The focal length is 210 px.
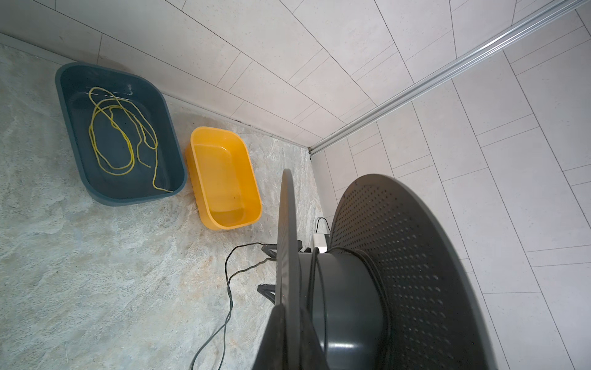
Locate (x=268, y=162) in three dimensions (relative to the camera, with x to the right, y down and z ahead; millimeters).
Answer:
(-61, -118, 746)

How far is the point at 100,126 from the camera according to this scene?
0.402 m

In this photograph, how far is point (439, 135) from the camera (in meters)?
0.706

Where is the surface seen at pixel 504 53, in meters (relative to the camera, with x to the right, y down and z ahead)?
(0.644, -0.394, 0.606)

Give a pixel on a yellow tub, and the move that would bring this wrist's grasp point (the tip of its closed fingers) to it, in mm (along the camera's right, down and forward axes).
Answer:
[223,179], offset (-172, -97, 485)

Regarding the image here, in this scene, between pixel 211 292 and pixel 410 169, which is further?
pixel 410 169

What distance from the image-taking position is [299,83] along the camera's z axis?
2.050ft

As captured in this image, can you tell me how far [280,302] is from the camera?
101mm

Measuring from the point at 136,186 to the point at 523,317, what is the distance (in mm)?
1035

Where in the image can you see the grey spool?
(348,304)

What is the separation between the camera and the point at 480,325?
0.228 feet

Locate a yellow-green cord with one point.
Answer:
(112, 137)

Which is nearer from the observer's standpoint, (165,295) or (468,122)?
(165,295)

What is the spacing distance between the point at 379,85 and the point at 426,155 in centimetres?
28.3

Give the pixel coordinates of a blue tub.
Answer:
(128, 199)

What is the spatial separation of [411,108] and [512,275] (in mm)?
574

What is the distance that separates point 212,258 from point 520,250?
842mm

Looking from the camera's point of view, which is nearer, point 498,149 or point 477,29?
point 477,29

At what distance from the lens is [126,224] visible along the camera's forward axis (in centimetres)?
39.4

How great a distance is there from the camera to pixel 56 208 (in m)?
0.332

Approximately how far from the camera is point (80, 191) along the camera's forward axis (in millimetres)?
361
